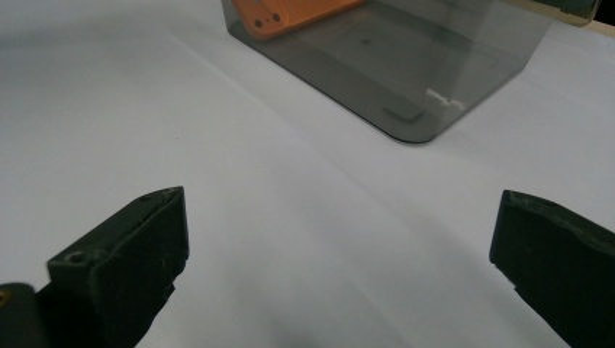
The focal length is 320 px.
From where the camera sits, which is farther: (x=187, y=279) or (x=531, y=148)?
(x=531, y=148)

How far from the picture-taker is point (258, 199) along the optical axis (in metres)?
0.170

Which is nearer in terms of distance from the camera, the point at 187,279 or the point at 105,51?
the point at 187,279

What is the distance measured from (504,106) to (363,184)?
0.425ft

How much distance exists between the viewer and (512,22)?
29.3cm

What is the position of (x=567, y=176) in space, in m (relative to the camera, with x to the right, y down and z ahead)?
(0.150, 0.001, 0.180)

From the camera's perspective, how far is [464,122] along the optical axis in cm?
21.1

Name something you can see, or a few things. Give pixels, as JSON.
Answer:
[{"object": "clear smoky plastic box", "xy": [405, 65]}, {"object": "orange flat case", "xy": [298, 13]}]

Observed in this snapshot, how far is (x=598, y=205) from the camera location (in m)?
0.167

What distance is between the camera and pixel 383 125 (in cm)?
20.6

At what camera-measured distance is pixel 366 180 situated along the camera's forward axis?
0.584ft

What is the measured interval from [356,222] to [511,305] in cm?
7.4

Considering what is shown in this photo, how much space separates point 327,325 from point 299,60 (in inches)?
8.01

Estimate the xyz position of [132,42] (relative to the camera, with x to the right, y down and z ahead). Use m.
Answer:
(-0.160, -0.120, 0.287)

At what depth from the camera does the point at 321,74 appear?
0.246 m

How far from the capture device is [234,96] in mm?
231

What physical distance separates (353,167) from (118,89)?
0.623 ft

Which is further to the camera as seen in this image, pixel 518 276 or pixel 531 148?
pixel 531 148
